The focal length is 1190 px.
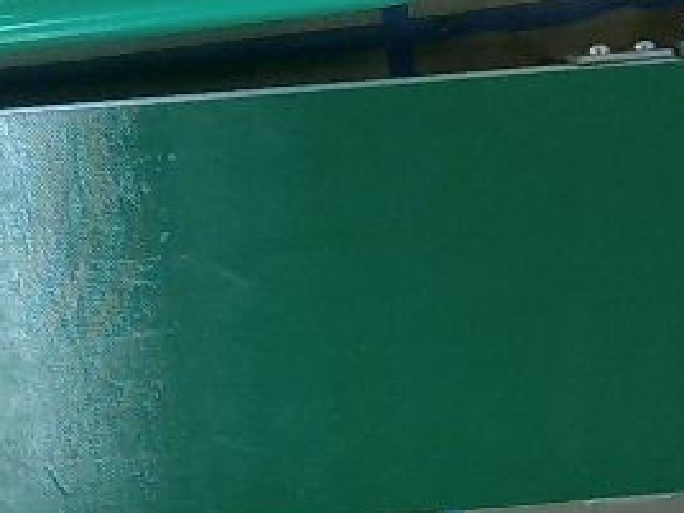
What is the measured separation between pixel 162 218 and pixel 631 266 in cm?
15.6

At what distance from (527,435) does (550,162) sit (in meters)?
0.09

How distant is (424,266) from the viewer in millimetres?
394

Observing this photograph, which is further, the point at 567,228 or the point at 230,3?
the point at 230,3

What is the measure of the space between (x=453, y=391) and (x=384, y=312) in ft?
0.12

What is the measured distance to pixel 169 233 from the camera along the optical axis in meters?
0.40

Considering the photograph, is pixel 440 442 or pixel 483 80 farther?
pixel 440 442

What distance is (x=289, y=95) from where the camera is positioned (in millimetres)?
385

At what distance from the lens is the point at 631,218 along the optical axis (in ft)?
1.27

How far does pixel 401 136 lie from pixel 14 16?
0.499 ft

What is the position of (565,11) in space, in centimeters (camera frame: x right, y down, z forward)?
(8.4, -9.2, 44.3)

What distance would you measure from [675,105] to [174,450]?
8.02 inches

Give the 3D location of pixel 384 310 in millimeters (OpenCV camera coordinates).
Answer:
(14, 18, 398)

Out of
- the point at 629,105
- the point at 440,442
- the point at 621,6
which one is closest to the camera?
the point at 629,105

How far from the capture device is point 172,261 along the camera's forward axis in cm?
39.9

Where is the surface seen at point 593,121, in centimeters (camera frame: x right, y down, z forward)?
(8.1, -4.4, 38.1)

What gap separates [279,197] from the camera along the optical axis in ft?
1.29

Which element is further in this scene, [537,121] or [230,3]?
[230,3]

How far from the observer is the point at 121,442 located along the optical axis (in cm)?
41.2

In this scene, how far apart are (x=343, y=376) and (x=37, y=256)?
0.357 ft

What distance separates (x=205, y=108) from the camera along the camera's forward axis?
1.270 feet

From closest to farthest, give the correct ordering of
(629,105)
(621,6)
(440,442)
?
(629,105) → (440,442) → (621,6)

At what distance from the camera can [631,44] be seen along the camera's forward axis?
444 mm
